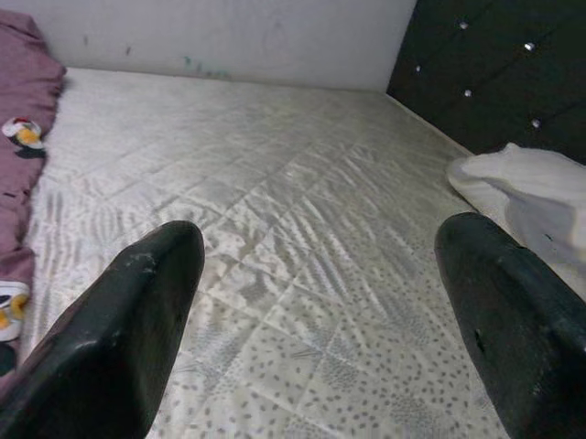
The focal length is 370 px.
> Is point (507, 116) at less than 2000 millimetres from the camera? (Y/N)
Y
> depth from camera for point (211, 327)
507 millimetres
> How far away does point (43, 155) sit from the point where this was shot?
728 millimetres
> How far is point (184, 131) from me, looking through this camera?
940 millimetres
> Point (355, 160) is further than point (347, 397) by how much?
552 millimetres
